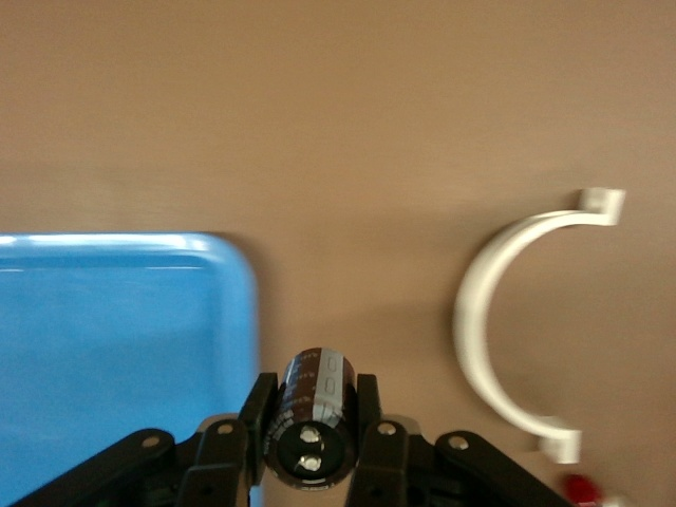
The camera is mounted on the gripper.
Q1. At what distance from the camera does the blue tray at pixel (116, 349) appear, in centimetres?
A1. It's 27.7 cm away.

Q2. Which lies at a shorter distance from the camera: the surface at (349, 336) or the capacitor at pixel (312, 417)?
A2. It's the capacitor at pixel (312, 417).

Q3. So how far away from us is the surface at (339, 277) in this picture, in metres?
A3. It's 0.289 m away.

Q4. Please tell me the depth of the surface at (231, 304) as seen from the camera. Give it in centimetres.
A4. Somewhere near 26.2 cm.

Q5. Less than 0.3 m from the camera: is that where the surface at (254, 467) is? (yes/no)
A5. yes

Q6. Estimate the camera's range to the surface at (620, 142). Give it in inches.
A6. About 11.9 in from the camera.

